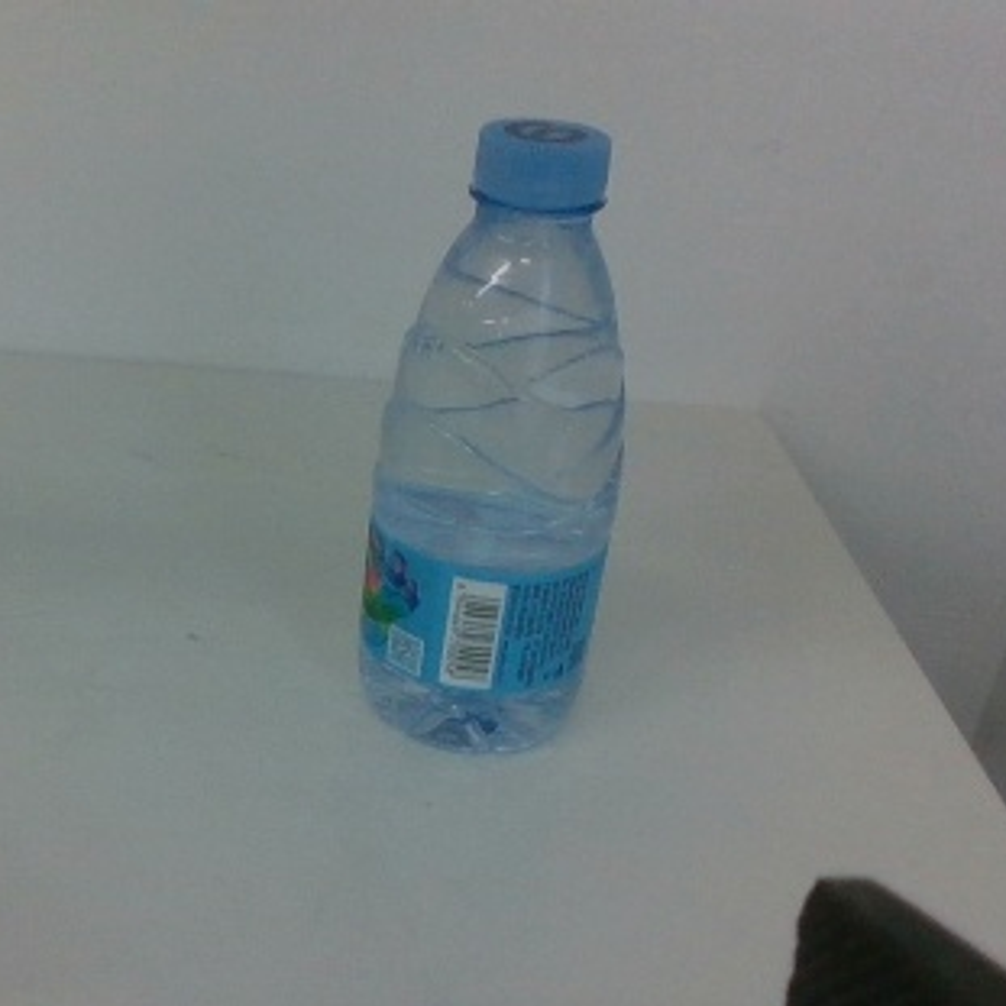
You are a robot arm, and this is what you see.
The real width of the bottle is roughly 6.2 cm.
